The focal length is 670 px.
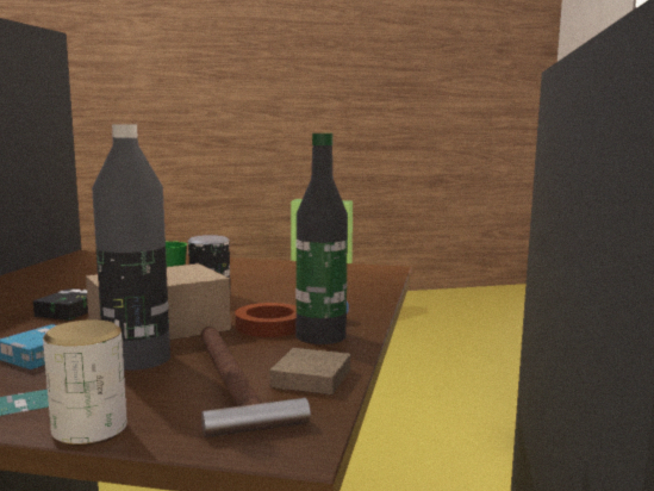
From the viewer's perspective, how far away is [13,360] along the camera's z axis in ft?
2.848

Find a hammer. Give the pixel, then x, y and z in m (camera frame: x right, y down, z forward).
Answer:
(244,398), at (-0.089, 0.165, 0.710)

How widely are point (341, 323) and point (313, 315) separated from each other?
1.78 inches

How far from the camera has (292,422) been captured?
2.263 feet

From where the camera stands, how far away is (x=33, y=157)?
4.873 feet

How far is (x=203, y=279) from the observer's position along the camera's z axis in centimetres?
100.3

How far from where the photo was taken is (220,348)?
2.839 ft

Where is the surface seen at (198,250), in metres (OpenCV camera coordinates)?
(-0.228, 0.010, 1.176)

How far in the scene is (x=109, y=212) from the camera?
82.1cm

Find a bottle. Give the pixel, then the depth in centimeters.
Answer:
(321, 253), 94.1 centimeters

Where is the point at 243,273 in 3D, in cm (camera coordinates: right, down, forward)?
(-17.9, 6.1, 142.6)

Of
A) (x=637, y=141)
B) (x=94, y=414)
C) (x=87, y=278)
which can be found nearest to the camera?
(x=637, y=141)

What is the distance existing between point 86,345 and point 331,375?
28.5cm

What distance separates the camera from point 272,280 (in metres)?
1.362

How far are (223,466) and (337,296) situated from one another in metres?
0.389

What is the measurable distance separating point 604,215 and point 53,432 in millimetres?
618

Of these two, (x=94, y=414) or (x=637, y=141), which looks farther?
(x=94, y=414)

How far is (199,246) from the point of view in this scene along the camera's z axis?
1174mm
